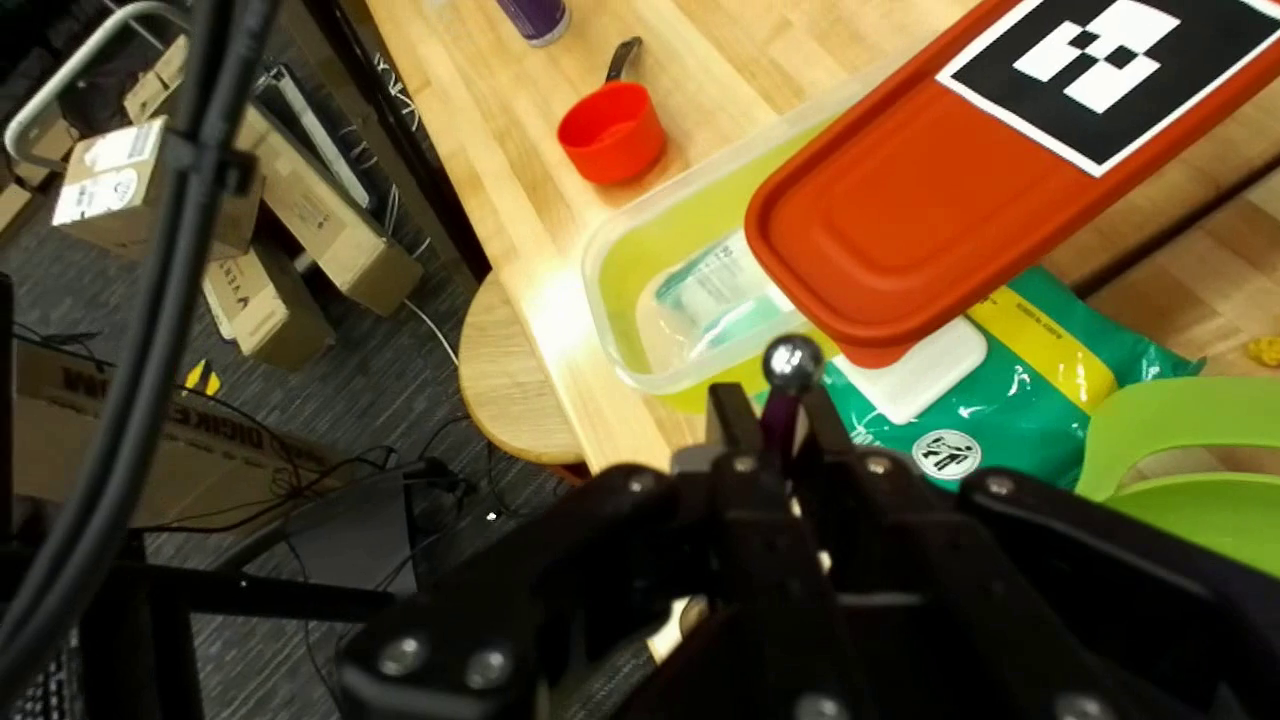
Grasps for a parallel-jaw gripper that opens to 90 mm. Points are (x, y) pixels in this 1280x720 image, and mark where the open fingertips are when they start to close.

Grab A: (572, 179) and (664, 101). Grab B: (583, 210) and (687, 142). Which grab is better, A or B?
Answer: A

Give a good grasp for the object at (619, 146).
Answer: [[570, 178], [665, 99]]

